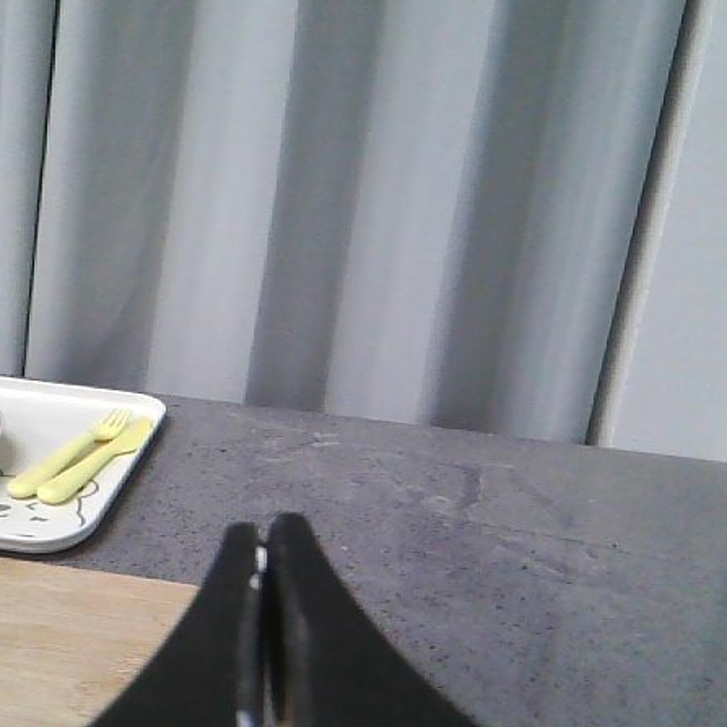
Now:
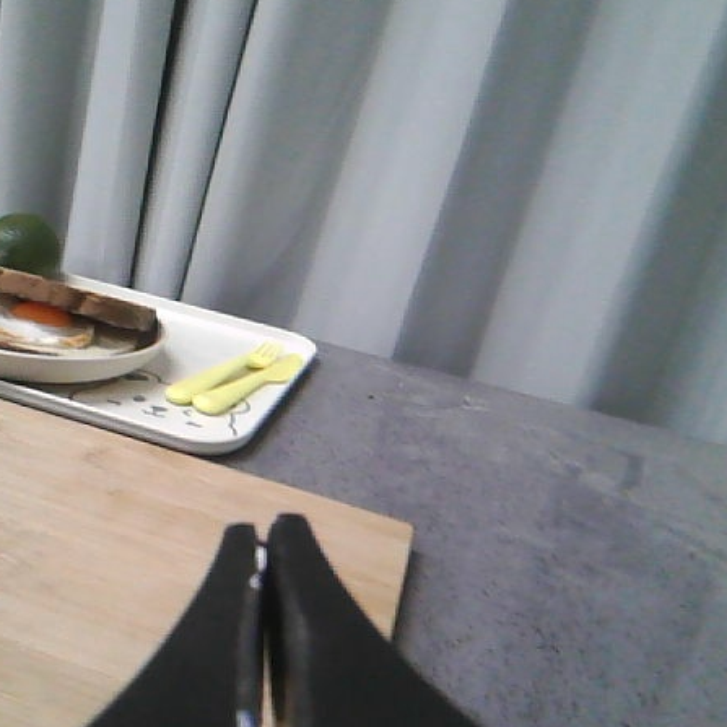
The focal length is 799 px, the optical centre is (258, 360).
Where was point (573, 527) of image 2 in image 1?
[416, 559]
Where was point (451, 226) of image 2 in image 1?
[280, 269]
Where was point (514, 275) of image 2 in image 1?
[346, 307]
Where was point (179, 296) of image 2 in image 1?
[23, 368]
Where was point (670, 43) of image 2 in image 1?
[452, 81]
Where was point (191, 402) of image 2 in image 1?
[35, 494]
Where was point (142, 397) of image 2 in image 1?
out of view
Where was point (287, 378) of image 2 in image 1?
[136, 446]
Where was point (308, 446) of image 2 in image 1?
[159, 519]
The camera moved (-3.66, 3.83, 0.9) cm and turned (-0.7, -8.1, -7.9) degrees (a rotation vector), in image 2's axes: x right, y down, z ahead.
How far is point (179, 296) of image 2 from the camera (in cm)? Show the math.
Same point in image 1: (23, 368)
Lens distortion: small
Corrected for the turn = (23, 368) rotated by (0.7, 8.1, 7.9) degrees = (143, 334)
Parallax in y = 334 - 296 = 38 px
Pixels from centre = 334 - 360 = -26 px
Depth = (focal length * move down - pixels from centre * move ahead) / parallax = (799 * 3.83 - (-26) * 0.9) / 38 = (3060.17 - (-23.4)) / 38 = 3083.57 / 38 = 81.1 cm
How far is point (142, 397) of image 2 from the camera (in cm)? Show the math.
Same point in image 1: out of view, so can't triangulate
Depth ~ 55.5 cm
